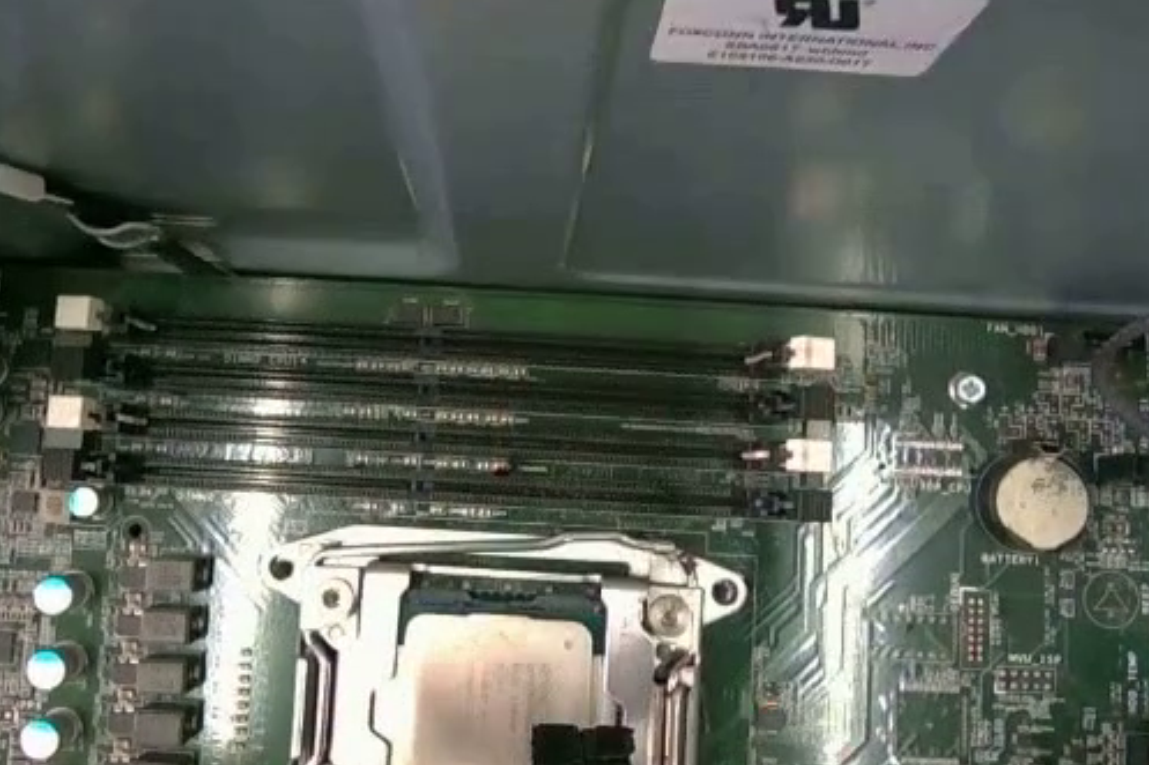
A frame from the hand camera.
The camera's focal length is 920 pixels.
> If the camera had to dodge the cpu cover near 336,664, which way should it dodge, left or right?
right
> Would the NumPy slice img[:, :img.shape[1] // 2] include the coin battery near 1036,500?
no
